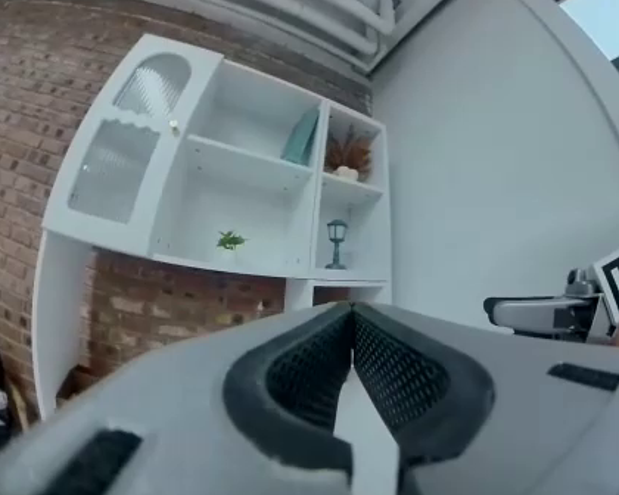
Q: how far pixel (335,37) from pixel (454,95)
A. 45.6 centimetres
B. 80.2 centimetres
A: B
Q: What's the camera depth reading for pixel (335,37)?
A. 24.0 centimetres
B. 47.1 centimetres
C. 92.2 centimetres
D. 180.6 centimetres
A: C
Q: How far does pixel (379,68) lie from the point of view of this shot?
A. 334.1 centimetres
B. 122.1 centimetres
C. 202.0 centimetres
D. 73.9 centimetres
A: B
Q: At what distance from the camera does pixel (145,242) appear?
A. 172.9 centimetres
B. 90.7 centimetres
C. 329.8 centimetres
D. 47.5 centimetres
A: D
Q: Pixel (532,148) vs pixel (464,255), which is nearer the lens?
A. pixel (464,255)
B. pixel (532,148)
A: B
